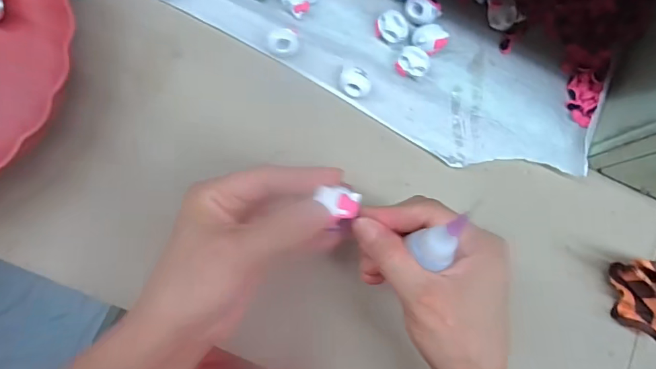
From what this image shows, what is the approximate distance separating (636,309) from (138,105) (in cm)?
42.9

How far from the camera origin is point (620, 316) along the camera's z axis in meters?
0.340

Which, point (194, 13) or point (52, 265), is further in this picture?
point (194, 13)

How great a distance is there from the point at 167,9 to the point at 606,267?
16.13 inches

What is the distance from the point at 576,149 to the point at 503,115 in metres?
0.064

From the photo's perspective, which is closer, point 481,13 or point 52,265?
point 52,265

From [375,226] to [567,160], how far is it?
0.203 m

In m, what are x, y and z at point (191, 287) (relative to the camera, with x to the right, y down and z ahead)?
(-0.068, 0.051, 0.213)

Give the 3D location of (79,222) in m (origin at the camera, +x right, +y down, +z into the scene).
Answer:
(-0.181, 0.028, 0.313)

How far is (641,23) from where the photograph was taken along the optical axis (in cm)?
33.6

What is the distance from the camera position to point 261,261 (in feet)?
0.743

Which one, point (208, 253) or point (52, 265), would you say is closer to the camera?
point (208, 253)

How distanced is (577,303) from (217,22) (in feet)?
1.239

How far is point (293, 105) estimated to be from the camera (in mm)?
403

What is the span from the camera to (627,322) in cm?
33.8

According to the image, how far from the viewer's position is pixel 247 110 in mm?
389

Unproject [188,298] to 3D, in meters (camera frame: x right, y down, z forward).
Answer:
(-0.070, 0.057, 0.213)

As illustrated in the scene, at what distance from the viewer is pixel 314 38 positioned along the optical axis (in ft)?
1.125

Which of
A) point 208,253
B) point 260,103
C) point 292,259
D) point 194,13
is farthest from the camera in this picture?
point 260,103

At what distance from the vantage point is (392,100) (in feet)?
1.136

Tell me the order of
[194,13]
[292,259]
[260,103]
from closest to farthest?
[292,259], [194,13], [260,103]

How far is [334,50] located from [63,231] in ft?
0.796

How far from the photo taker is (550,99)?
0.350 m
